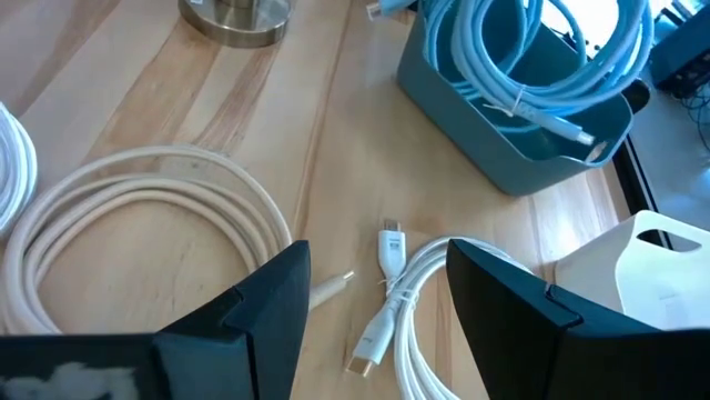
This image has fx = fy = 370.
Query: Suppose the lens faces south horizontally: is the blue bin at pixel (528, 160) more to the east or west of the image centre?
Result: west
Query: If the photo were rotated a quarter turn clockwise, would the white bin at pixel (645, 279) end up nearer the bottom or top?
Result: bottom
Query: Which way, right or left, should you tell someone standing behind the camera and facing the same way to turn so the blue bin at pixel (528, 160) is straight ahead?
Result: right
